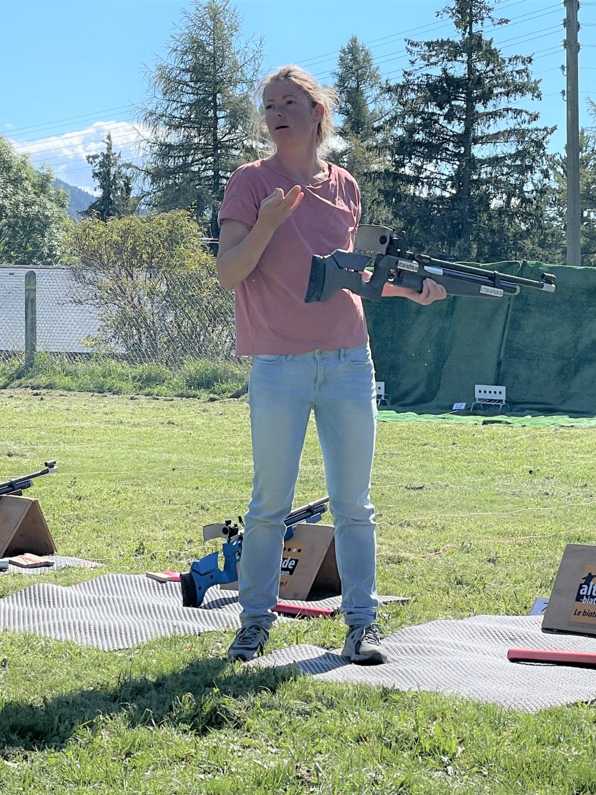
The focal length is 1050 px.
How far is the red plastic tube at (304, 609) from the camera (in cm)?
473.8
